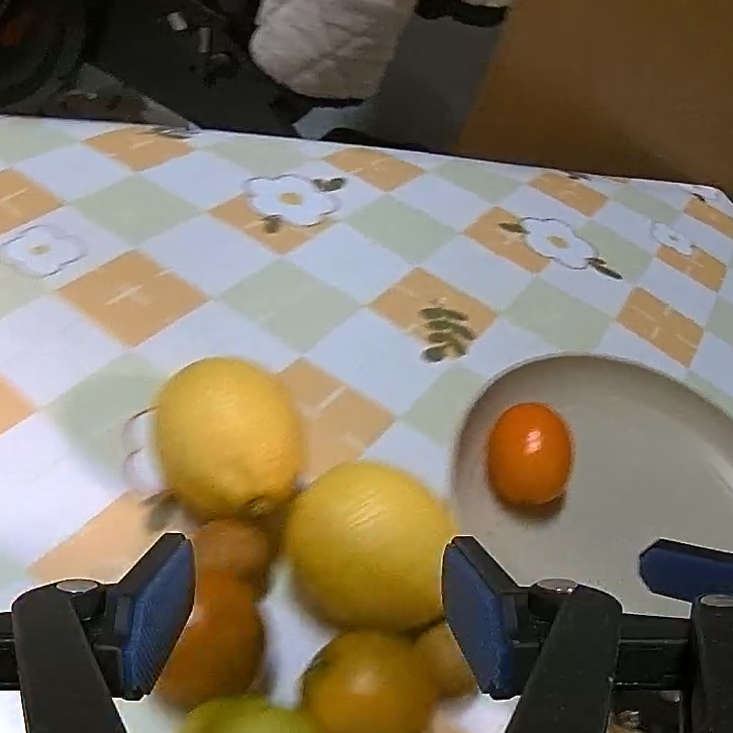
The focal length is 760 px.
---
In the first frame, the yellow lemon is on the left.
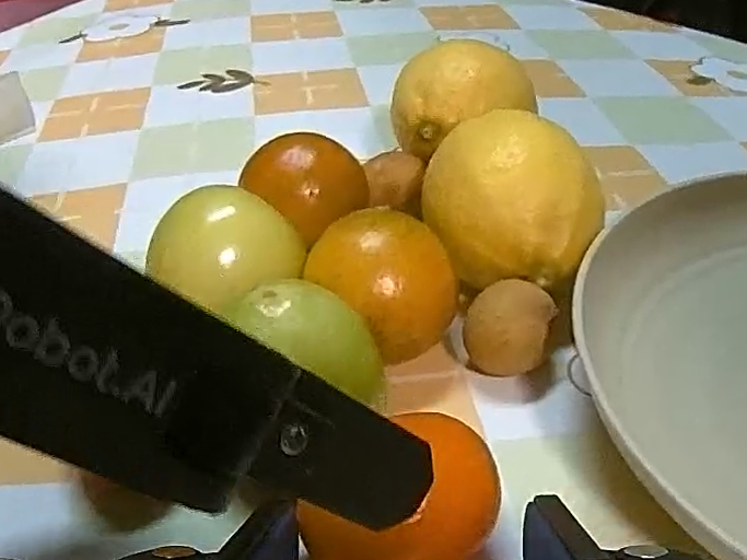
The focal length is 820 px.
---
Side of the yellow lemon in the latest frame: right.
